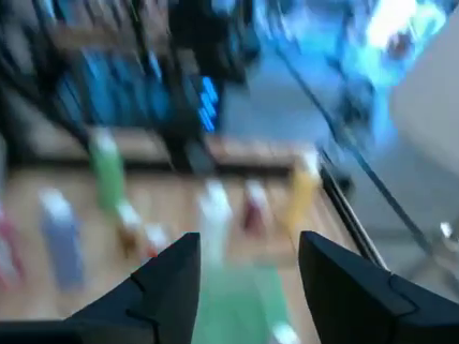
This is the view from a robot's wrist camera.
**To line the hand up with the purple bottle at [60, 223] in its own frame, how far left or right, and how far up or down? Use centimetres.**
Left by 23.3 centimetres, then down by 15.1 centimetres.

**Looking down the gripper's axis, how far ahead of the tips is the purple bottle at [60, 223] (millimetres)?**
About 327 millimetres.

